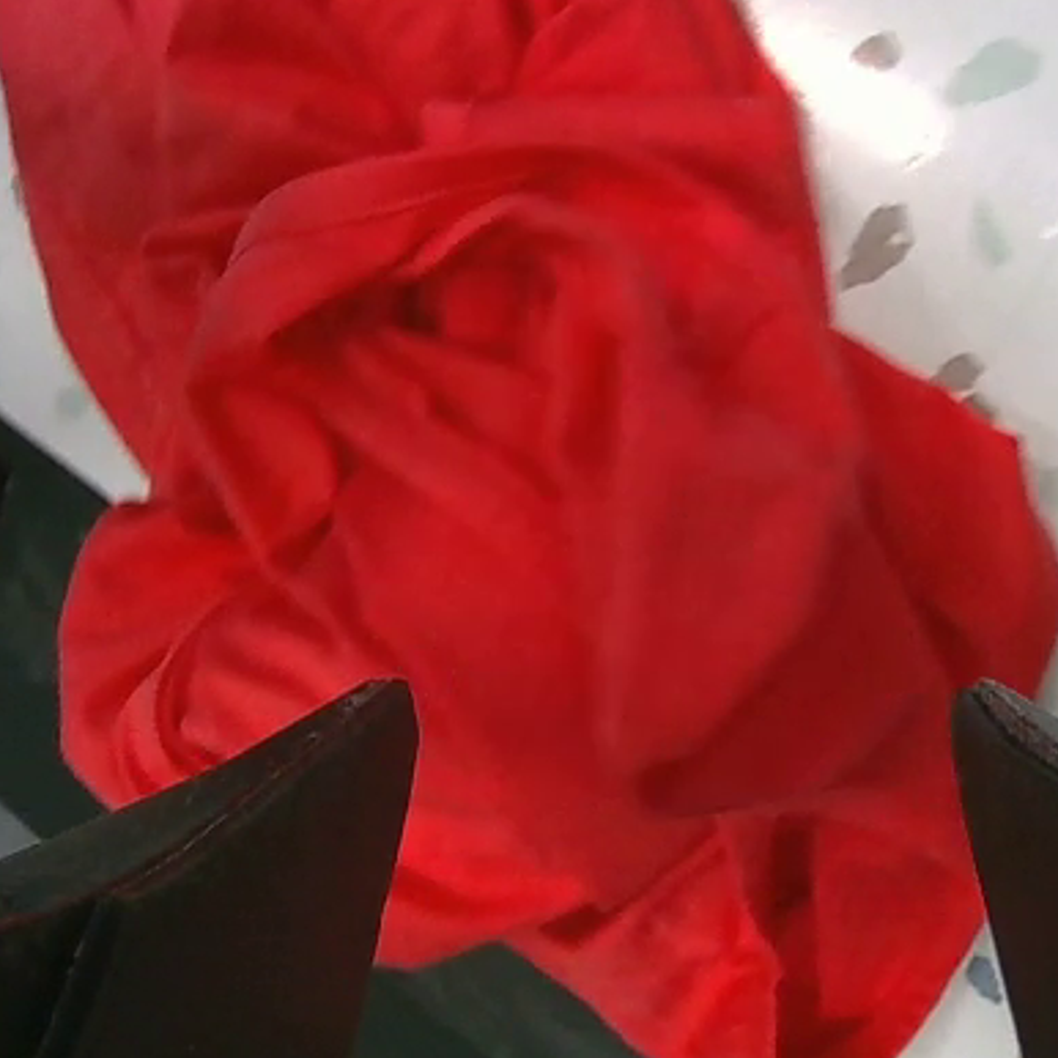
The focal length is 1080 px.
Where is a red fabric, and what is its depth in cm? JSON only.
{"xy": [420, 206], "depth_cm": 20.3}
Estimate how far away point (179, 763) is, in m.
0.22
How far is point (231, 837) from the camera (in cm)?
9.2
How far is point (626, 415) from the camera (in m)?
0.17
